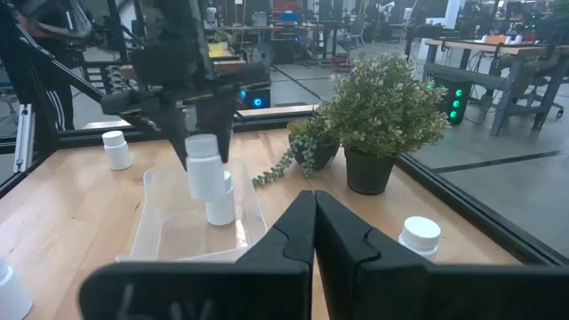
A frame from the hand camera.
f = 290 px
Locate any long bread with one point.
I don't see any long bread in this image.
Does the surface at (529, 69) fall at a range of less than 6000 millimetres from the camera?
Yes
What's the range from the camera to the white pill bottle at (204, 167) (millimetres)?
The picture puts the white pill bottle at (204, 167) at a depth of 315 millimetres.
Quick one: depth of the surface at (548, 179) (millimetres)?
Relative to the camera, the surface at (548, 179) sits at a depth of 2229 millimetres.
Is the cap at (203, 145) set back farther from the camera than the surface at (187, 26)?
Yes
